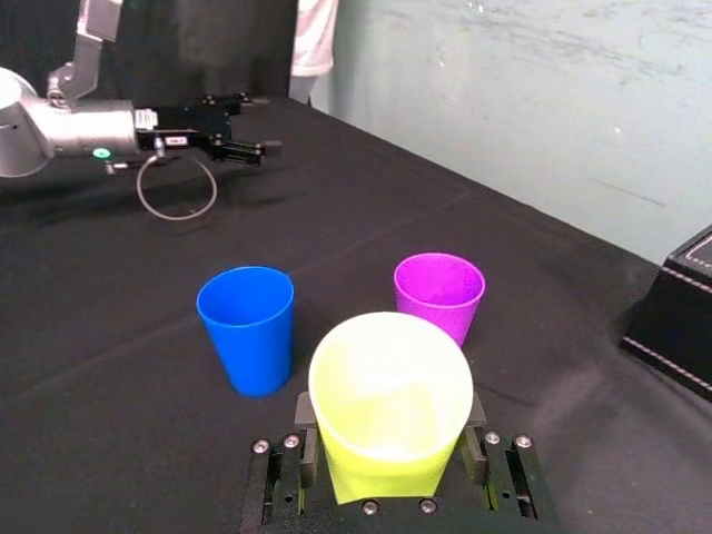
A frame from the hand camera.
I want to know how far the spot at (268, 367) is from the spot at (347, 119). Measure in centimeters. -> Roughly 110.0cm in a straight line.
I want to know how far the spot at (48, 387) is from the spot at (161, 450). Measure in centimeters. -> Roughly 11.5cm in a straight line.
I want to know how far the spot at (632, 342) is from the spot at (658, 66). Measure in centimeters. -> Roughly 48.6cm in a straight line.
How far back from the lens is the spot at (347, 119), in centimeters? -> That's 127.7cm.
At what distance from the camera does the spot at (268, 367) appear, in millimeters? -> About 307mm from the camera.
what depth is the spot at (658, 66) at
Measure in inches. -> I'd estimate 24.6in.
